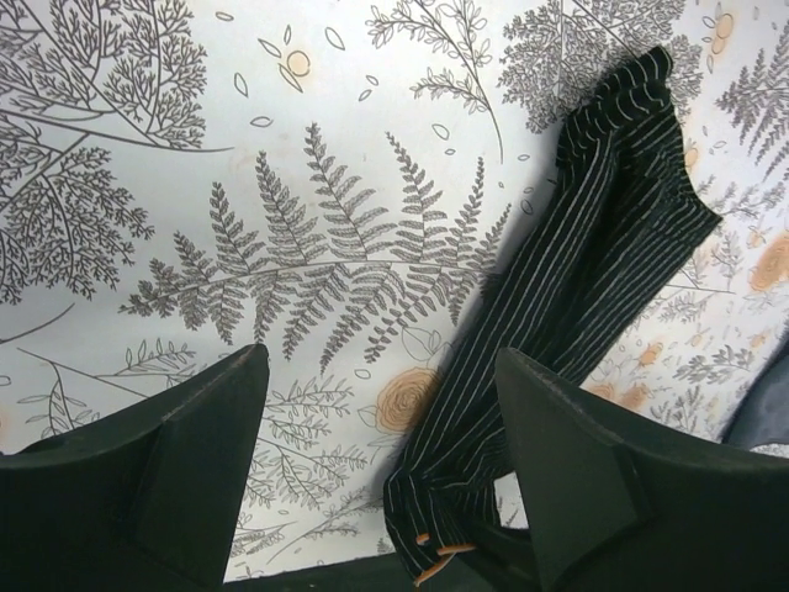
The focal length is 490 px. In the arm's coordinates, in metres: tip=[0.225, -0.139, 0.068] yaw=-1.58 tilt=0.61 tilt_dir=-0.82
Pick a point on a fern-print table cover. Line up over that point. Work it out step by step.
Fern-print table cover: at (302, 178)
Spot straight below the gripper: (321, 291)
Error right in the picture ≈ -0.004 m
Error up in the picture ≈ 0.046 m
Picture right, in the arm's axes = (cos(yaw), sin(yaw)) = (cos(-1.58), sin(-1.58)) = (-0.009, -1.000)
Picture up, in the arm's axes = (-sin(yaw), cos(yaw)) = (1.000, -0.009)
Move = error right × picture right + error up × picture up = -0.004 × (-0.009, -1.000) + 0.046 × (1.000, -0.009) = (0.046, 0.004) m
New position = tip + move = (0.225, -0.139) + (0.046, 0.004) = (0.271, -0.135) m
Distance to move = √(0.046² + 0.004²) = 0.046 m
Lined up already (within 0.02 m)? 0.046 ≥ 0.02, so no
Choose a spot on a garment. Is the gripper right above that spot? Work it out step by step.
Garment: at (625, 218)
Spot straight below the gripper: (321, 291)
Error right in the picture ≈ 0.133 m
Error up in the picture ≈ 0.020 m
Picture right, in the arm's axes = (cos(yaw), sin(yaw)) = (cos(-1.58), sin(-1.58)) = (-0.009, -1.000)
Picture up, in the arm's axes = (-sin(yaw), cos(yaw)) = (1.000, -0.009)
Move = error right × picture right + error up × picture up = 0.133 × (-0.009, -1.000) + 0.020 × (1.000, -0.009) = (0.019, -0.133) m
New position = tip + move = (0.225, -0.139) + (0.019, -0.133) = (0.244, -0.272) m
Distance to move = √(0.019² + (-0.133)²) = 0.134 m
Lined up (within 0.02 m)? 0.134 ≥ 0.02, so no
